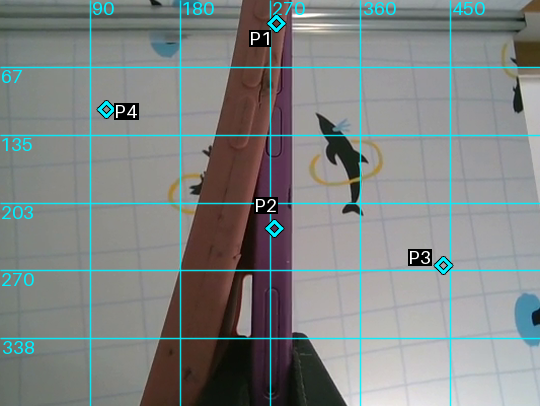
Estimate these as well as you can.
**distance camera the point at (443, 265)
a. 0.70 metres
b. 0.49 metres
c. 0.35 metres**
a

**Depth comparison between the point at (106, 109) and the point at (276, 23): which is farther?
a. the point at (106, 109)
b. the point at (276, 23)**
a

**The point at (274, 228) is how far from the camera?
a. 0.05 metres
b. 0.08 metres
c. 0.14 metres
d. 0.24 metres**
b

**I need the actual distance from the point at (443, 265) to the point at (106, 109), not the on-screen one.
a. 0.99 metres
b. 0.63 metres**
b

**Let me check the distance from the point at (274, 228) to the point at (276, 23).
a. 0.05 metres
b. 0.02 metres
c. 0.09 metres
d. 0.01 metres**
a

